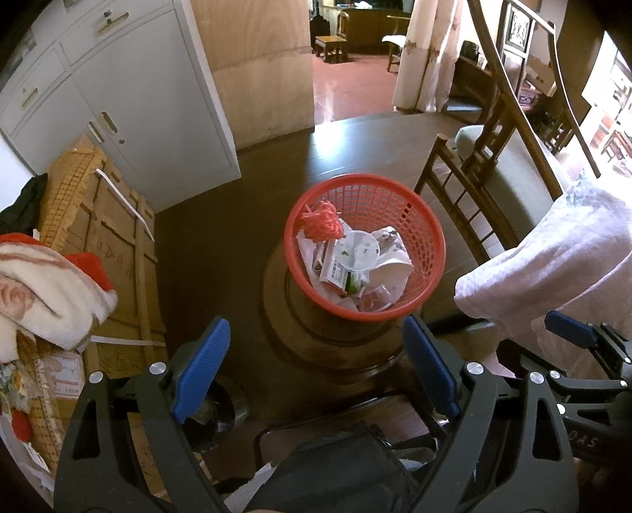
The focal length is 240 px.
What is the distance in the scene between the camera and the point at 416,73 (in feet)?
4.019

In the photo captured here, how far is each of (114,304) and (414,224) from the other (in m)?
0.647

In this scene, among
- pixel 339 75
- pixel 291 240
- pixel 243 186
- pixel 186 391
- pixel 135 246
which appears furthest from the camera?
pixel 339 75

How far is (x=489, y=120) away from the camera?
1.255 feet

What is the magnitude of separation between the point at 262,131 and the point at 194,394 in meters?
1.463

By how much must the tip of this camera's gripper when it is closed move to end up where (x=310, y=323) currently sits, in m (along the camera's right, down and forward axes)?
(-0.010, 0.092, 0.290)

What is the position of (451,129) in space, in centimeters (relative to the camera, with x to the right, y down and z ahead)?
(90.9, -83.0, 130.1)

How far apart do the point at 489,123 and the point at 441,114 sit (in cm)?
133.1

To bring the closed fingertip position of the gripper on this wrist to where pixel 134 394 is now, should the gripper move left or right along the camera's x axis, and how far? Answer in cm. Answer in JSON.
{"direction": "left", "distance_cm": 6.4}

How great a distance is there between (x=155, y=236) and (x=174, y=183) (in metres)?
0.261

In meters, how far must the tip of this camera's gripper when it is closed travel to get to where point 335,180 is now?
0.240

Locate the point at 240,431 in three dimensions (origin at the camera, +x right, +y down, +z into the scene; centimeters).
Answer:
(-25.1, 59.5, 61.5)

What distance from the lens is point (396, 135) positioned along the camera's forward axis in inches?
50.09

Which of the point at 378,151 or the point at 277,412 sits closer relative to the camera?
the point at 277,412

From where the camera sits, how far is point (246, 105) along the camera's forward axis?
1.096 m

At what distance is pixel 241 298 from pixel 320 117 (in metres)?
1.327

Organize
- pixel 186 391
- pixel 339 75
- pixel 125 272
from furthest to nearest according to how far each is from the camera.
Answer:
pixel 339 75 > pixel 125 272 > pixel 186 391

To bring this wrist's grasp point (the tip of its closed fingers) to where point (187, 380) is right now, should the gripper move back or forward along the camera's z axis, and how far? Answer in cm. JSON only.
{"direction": "back", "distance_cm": 6.1}

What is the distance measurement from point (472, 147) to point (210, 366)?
67.4 cm

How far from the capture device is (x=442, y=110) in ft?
4.624

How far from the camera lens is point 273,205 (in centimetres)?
99.8

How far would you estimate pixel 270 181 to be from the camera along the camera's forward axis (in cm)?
106.7

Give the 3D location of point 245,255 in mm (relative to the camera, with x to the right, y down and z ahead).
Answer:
(-267, 14, 893)

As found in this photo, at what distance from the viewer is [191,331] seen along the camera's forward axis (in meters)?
0.767

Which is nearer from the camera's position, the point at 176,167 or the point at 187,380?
the point at 187,380

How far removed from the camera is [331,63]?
2.026 metres

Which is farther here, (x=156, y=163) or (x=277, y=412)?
(x=156, y=163)
